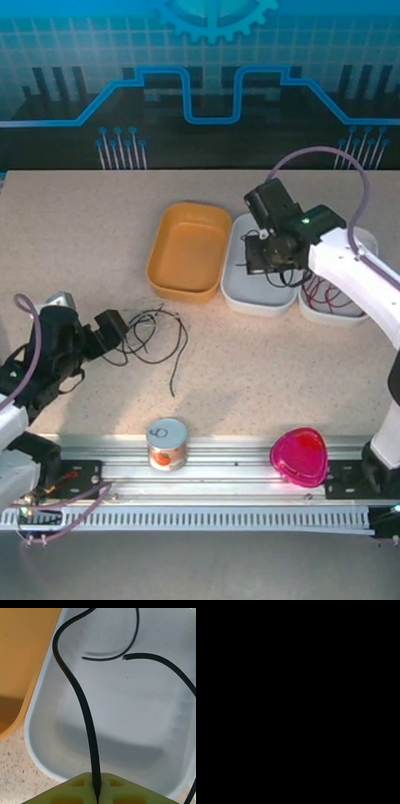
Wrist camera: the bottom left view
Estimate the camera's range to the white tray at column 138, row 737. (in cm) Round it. 26 cm, roughly.
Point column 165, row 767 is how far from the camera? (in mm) It's about 227 mm away.
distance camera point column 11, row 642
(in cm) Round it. It's about 27 cm away.
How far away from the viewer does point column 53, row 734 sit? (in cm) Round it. 25 cm, roughly.
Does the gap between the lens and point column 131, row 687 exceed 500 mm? No
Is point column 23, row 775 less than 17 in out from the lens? Yes
